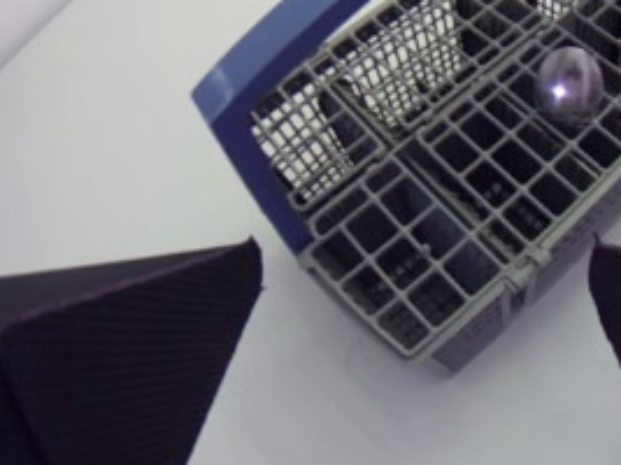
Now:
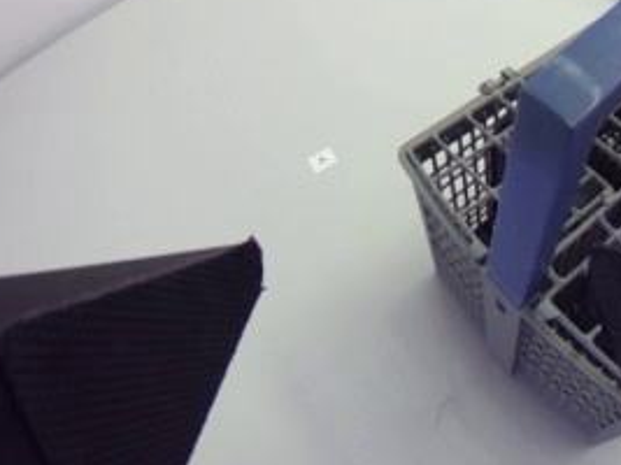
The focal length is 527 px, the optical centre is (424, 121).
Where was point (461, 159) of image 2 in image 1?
[304, 132]
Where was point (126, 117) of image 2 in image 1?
[67, 131]
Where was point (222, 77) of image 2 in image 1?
[142, 79]
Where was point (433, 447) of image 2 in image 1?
[350, 386]
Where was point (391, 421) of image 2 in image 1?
[312, 367]
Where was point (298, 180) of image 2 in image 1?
[214, 162]
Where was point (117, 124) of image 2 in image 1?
[60, 139]
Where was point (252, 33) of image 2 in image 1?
[164, 32]
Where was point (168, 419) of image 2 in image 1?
on the gripper
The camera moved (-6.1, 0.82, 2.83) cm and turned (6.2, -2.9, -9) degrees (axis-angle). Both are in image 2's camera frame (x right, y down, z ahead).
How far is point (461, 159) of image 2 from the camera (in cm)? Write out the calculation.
In image 1: (304, 132)
Lens distortion: small
Without the rotation = (304, 132) rotated by (-6.2, 2.9, 9) degrees = (326, 172)
Shift in x = 326 - 461 = -135 px
Pixels from centre = 326 - 424 = -98 px
Depth = (focal length × move right - pixels from centre × move ahead) / shift = (527 × (-6.1) - (-98) × 2.83) / (-135) = (-3214.7 - (-277.34)) / (-135) = -2937.36 / (-135) = 21.8 cm
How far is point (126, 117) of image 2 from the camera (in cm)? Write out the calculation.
In image 1: (67, 131)
Lens distortion: too large to triangulate
Depth by eye ≈ 41.8 cm
